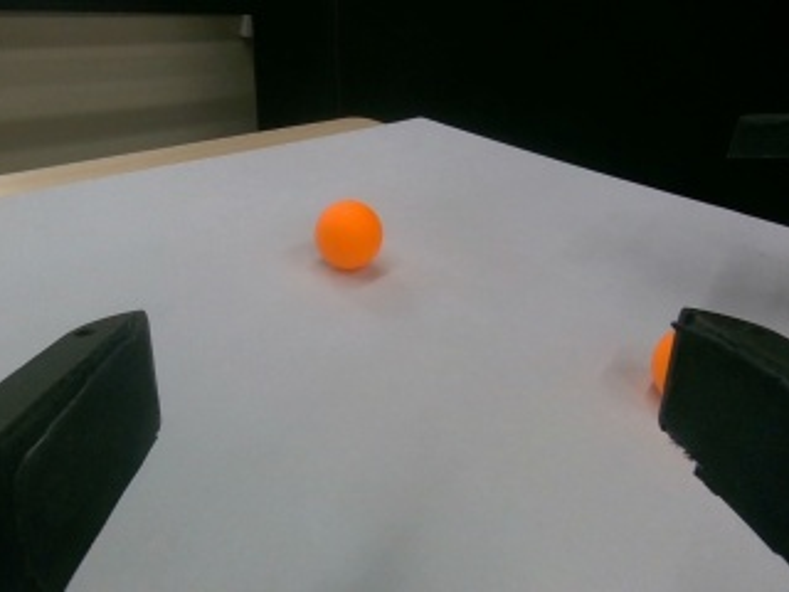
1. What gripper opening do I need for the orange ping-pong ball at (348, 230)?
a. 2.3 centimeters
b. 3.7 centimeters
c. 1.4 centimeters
b.
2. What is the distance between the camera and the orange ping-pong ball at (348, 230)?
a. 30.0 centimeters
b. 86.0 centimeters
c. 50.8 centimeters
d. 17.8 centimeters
a.
